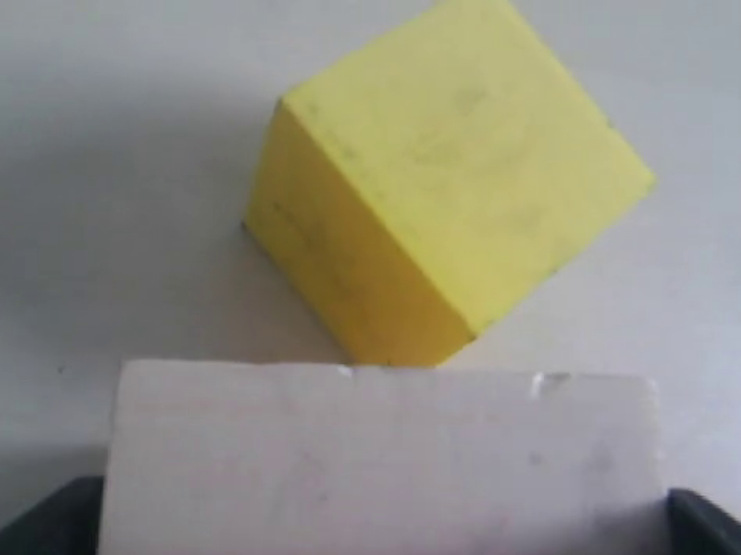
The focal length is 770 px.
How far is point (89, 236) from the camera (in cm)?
16.2
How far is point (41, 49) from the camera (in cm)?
16.8
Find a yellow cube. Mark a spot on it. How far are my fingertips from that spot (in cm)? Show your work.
Where the fingertips would meet: at (395, 545), depth: about 12.0 cm
Yellow cube: at (441, 168), depth: about 12.7 cm
Forward = object depth - fingertip depth = 12.7 - 12.0 = 0.7 cm
Right of the fingertips: about 0.8 cm
Down from the fingertips: about -6.0 cm
Straight-line distance = sqrt(forward^2 + right^2 + down^2) = sqrt(0.7^2 + 0.8^2 + (-6.0)^2) = 6.1 cm
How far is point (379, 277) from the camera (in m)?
0.137
